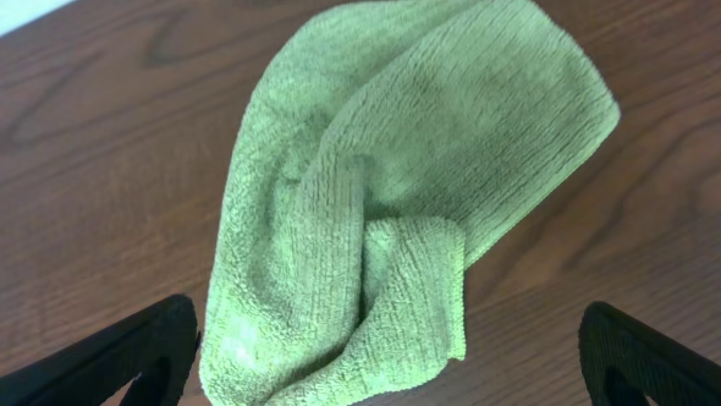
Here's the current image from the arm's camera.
In its own frame, the gripper should go toward the teal cloth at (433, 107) by 0.025 m right and 0.020 m up.
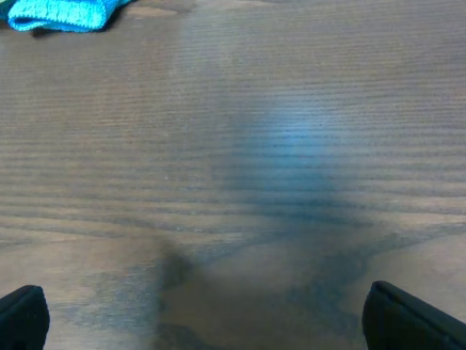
In its own frame, the gripper should go toward the cloth at (71, 8) by 0.094 m left and 0.073 m up.
